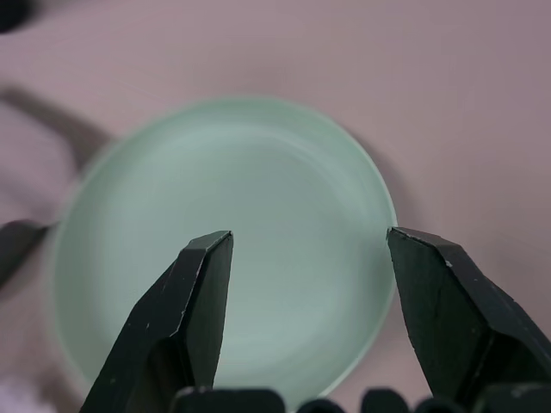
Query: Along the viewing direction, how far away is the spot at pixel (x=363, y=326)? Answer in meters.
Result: 0.180 m
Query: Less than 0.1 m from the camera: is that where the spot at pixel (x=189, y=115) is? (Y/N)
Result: N
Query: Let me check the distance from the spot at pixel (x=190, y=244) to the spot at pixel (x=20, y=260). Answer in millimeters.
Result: 185 mm
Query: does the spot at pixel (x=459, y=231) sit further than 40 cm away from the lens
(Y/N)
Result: N
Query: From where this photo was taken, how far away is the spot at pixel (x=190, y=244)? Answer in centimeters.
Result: 8.5 cm
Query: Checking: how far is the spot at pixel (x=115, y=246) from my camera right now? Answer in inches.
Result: 8.5 in
